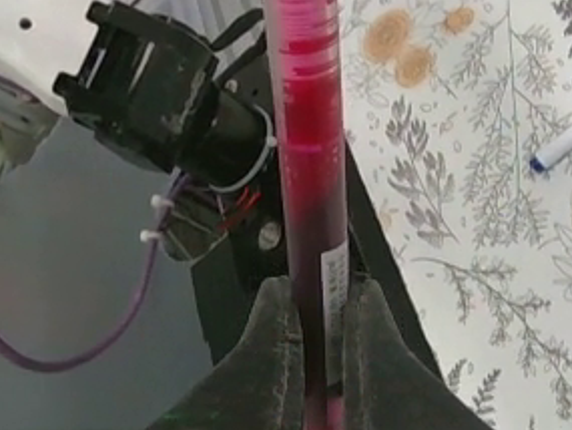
The camera is separated from the surface at (x=310, y=59) by 10.4 centimeters.
The z-distance from the camera to the surface at (x=61, y=258) is 70.4 centimeters.
distance from the surface at (x=61, y=258) to the surface at (x=273, y=354) is roughly 63.2 centimeters
The surface at (x=133, y=380) has a depth from the camera of 56.6 centimeters.
The surface at (x=19, y=234) lies at roughly 77.7 centimeters from the camera.
The z-distance from the camera to the surface at (x=247, y=47) is 61.2 centimeters.
Of the surface at (x=273, y=354) and the surface at (x=25, y=320), the one in front from the camera's view is the surface at (x=273, y=354).
A string stretched from the surface at (x=19, y=234) to the surface at (x=310, y=59) would measure 72.3 centimeters.
